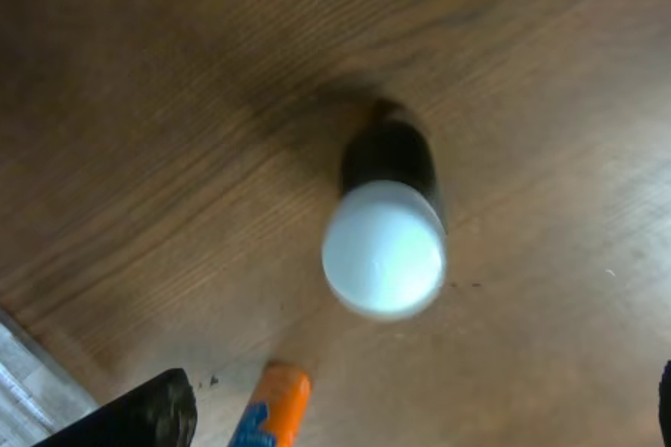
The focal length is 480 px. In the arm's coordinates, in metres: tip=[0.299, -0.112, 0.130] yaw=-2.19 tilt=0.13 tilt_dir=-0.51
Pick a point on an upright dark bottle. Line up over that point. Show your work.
Upright dark bottle: at (385, 244)
Going straight down, the gripper lands at: (409, 328)
Gap right in the picture ≈ -0.006 m
Gap up in the picture ≈ 0.023 m
Picture right, in the arm's axes = (cos(yaw), sin(yaw)) = (cos(-2.19), sin(-2.19)) = (-0.580, -0.814)
Picture up, in the arm's axes = (-sin(yaw), cos(yaw)) = (0.814, -0.580)
Move = gap right · picture right + gap up · picture up = -0.006 · (-0.580, -0.814) + 0.023 · (0.814, -0.580) = (0.022, -0.008) m
New position = tip + move = (0.299, -0.112) + (0.022, -0.008) = (0.321, -0.120) m
Distance to move = √(0.022² + (-0.008)²) = 0.023 m
Lined up before moving (within 0.02 m)? 0.023 ≥ 0.02, so no
